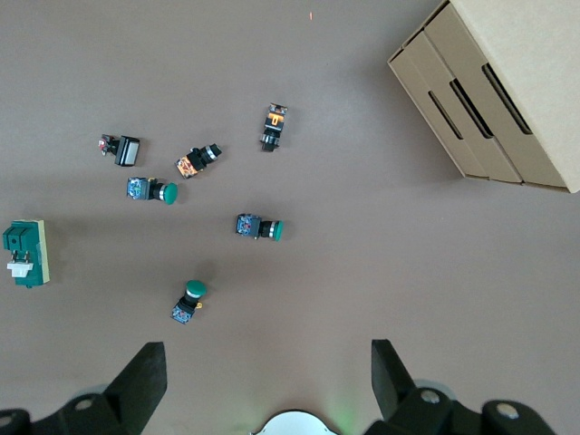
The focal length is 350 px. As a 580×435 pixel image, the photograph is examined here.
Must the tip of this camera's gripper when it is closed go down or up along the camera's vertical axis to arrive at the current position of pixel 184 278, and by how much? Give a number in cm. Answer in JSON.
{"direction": "down", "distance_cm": 5.3}

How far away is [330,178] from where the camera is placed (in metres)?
0.62

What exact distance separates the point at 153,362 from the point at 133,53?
0.60 meters

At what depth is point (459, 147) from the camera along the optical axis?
54.9 centimetres

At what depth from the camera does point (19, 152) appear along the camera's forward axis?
2.039ft

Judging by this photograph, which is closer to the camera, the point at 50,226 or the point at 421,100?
the point at 421,100

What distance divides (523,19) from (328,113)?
0.31 metres

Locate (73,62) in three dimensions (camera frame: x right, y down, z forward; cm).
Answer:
(-37.2, -26.6, 59.2)

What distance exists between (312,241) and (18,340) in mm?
616

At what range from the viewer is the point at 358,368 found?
689 millimetres

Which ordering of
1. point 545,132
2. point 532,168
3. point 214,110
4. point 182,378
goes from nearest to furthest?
point 545,132 < point 532,168 < point 214,110 < point 182,378

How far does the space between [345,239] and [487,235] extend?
0.26 metres

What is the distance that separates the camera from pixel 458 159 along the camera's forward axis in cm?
58.9

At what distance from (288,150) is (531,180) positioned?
14.20 inches

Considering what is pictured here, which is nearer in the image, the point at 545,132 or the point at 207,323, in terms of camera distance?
the point at 545,132

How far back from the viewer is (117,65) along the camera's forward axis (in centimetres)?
59.2

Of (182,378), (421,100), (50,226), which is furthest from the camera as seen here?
(182,378)

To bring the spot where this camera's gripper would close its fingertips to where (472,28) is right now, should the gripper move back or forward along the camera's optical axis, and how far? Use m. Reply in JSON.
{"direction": "forward", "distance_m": 0.178}

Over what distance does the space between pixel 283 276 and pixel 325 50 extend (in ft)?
1.32

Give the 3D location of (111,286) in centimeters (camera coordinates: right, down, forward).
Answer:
(-34.5, 13.0, 66.7)

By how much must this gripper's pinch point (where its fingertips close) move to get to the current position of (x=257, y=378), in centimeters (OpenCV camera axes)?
(-5.8, 25.9, 53.4)

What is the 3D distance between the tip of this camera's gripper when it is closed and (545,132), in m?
0.36

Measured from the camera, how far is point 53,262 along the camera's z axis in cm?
66.0

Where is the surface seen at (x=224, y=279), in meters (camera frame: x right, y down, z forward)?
(-0.128, 0.114, 0.660)

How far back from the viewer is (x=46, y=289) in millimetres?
670

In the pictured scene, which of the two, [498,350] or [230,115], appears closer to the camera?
[230,115]

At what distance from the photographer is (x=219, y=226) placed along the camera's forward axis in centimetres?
64.1
